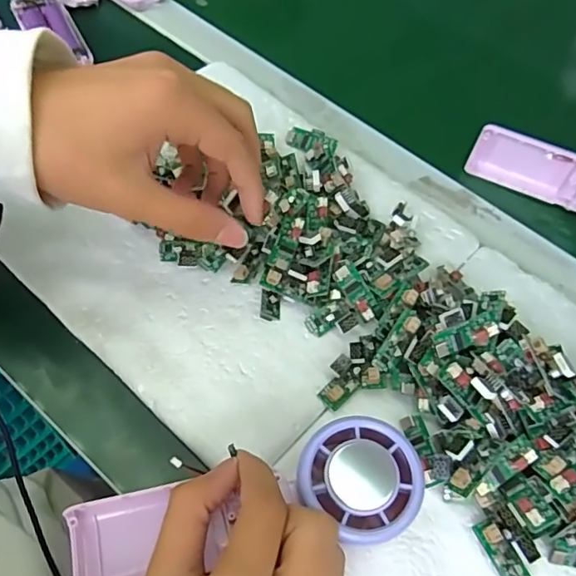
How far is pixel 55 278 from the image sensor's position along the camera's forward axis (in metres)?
0.335

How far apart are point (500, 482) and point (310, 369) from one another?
0.392ft

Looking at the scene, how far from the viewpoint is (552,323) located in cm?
35.7

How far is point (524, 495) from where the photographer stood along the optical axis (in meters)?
0.268

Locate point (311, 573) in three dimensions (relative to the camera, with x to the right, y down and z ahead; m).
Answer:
(0.009, 0.109, 0.192)

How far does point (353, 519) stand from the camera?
22.3cm

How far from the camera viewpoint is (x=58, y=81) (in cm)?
24.6

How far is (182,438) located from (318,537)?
4.47 inches

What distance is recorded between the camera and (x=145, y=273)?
343 mm

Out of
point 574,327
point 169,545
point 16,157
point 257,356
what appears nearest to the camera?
point 169,545

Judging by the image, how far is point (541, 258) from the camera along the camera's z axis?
0.408 metres

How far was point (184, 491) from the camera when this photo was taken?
0.742ft

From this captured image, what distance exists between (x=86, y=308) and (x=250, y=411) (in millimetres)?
124

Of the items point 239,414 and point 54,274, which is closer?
point 239,414

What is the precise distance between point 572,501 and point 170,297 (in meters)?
0.250

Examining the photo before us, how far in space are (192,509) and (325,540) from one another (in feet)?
0.200

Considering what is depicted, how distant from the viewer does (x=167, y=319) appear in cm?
32.4

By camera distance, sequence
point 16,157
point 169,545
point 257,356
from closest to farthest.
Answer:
point 169,545 < point 16,157 < point 257,356

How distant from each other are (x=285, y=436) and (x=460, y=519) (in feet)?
0.340

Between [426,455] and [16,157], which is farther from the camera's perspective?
[426,455]

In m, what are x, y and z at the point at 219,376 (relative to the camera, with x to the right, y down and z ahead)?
(-0.041, 0.053, 0.306)

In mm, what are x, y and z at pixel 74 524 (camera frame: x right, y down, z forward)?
(-101, 112, 235)
